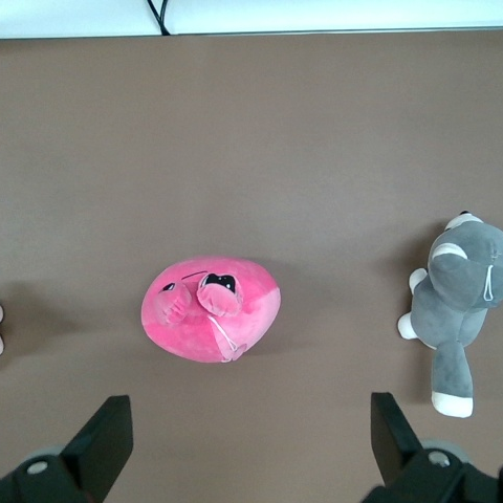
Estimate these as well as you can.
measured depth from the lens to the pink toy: 46.6 cm
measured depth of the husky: 52.1 cm
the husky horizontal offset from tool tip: right 25.5 cm
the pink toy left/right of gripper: left
